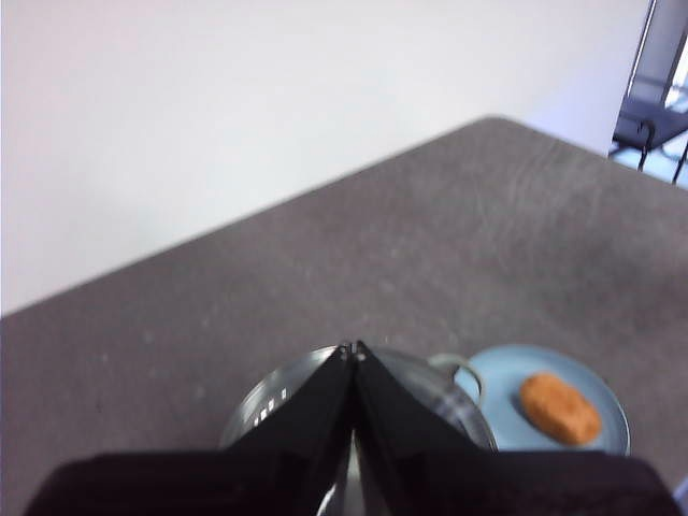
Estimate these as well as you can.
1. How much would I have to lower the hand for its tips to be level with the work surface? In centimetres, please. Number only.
43.9
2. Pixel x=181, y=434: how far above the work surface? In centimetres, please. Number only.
0.0
